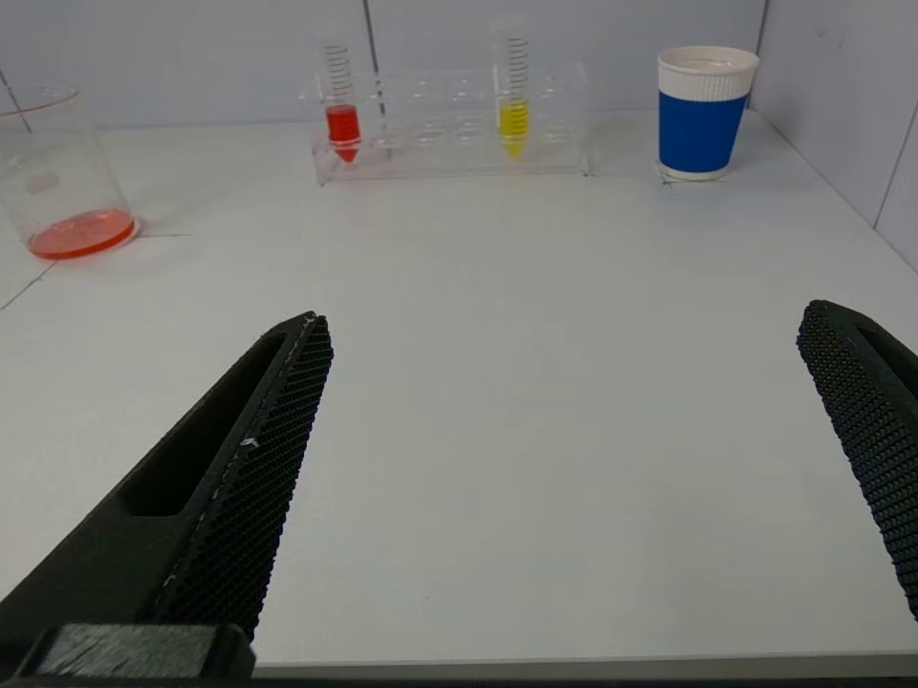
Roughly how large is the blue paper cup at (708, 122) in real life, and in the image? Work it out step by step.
True size ≈ 11.1 cm
Endpoints: (708, 46), (708, 179)
Size in pixels = 179 − 46 = 133 px
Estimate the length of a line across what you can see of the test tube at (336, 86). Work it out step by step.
True size ≈ 9.8 cm
Endpoints: (330, 38), (348, 163)
Size in pixels = √((348 − 330)² + (163 − 38)²) = 126 px
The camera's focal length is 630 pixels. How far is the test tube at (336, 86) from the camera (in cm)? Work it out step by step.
Distance = focal length × true size / size in pixels = 630 × 9.8 / 126 = 49.0 cm
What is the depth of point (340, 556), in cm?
24.9
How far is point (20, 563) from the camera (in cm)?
25.0
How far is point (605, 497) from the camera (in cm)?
26.8
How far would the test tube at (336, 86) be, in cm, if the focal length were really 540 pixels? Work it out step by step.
Distance = focal length × true size / size in pixels = 540 × 9.8 / 126 = 42.0 cm
